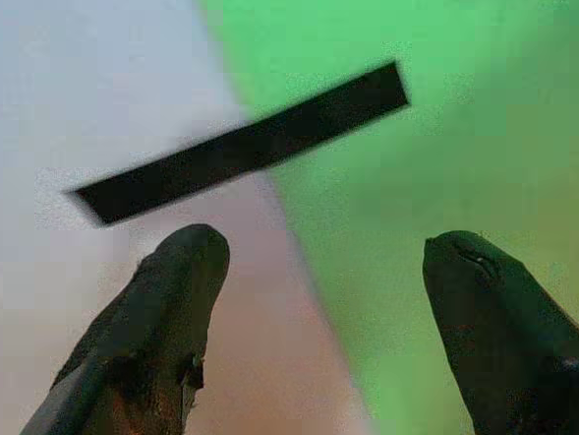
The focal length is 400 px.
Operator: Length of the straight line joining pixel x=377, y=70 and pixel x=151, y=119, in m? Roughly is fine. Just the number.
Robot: 0.06
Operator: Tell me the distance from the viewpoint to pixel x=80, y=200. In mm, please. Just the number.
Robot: 119
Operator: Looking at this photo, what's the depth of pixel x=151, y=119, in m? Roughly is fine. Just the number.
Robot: 0.11
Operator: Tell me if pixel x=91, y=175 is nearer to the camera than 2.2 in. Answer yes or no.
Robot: no
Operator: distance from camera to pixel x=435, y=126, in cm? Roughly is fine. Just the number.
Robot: 13
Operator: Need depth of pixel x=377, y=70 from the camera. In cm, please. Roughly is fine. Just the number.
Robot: 11
